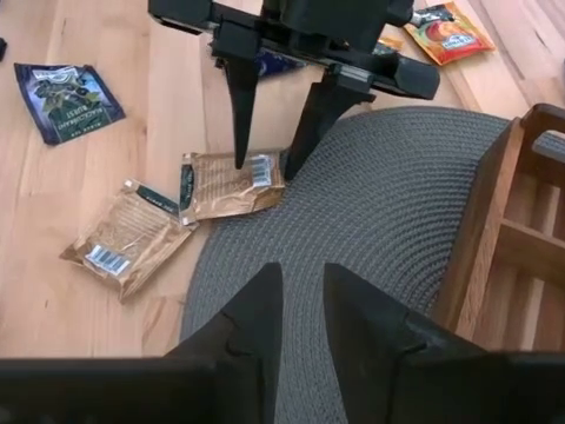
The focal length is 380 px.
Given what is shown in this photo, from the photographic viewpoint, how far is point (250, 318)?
0.229 feet

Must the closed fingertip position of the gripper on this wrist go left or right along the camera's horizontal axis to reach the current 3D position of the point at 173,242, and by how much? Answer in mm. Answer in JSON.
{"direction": "left", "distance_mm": 79}

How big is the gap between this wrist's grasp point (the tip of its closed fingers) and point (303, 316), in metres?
0.136

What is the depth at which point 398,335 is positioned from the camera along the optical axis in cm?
6.6

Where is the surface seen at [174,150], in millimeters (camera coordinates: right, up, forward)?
(-84, 48, 294)

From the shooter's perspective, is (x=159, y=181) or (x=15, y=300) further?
(x=159, y=181)

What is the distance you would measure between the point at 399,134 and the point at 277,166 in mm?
104

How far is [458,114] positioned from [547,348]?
0.184m

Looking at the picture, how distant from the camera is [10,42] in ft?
1.132

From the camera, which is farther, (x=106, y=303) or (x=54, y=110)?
(x=54, y=110)

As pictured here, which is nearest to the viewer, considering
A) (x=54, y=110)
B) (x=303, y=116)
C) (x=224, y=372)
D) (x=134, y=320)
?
(x=224, y=372)

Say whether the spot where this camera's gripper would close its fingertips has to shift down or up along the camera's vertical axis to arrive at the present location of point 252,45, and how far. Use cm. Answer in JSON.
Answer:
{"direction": "up", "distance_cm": 11.5}

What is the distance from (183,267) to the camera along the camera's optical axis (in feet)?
0.822

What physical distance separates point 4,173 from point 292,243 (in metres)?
0.223

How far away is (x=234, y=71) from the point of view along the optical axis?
0.742 feet

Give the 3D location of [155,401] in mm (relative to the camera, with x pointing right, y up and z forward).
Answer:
(-12, -18, 35)

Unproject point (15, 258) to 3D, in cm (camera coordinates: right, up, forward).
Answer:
(-17.9, -3.1, 24.9)

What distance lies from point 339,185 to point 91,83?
0.733 ft

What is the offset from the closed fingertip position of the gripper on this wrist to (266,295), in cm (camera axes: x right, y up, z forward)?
(-1.0, 0.2, -2.7)

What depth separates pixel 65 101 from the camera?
11.72 inches

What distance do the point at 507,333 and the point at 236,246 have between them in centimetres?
17.5

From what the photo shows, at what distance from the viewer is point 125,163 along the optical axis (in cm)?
28.8

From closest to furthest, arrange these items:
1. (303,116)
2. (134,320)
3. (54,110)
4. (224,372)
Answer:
(224,372) → (134,320) → (303,116) → (54,110)

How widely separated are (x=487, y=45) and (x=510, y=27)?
4.6 cm

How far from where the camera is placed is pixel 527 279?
0.802 feet

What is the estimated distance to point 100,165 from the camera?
0.286 metres
